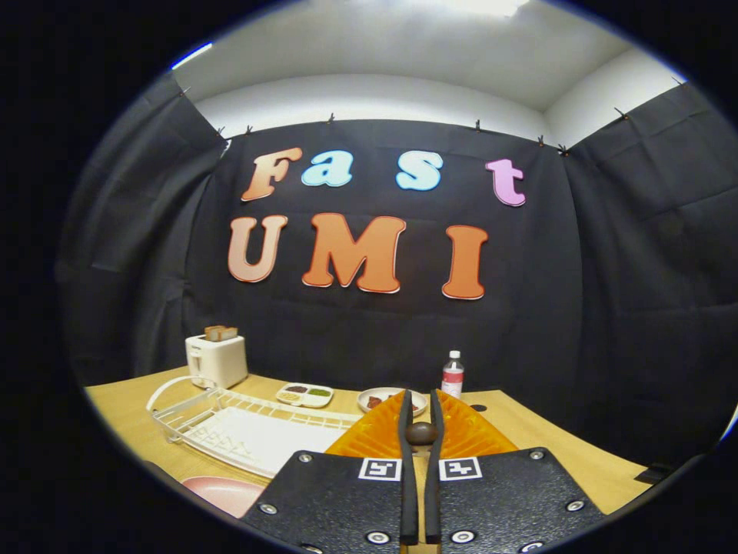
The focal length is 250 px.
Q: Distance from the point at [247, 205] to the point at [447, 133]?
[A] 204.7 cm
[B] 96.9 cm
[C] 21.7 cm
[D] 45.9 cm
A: [B]
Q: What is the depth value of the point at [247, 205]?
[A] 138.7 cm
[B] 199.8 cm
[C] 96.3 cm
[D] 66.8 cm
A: [C]
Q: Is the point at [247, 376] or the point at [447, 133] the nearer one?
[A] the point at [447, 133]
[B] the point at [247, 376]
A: [B]
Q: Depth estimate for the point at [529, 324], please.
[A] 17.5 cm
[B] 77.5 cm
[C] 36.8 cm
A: [B]
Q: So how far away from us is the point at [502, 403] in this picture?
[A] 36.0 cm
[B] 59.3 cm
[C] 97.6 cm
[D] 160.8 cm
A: [B]
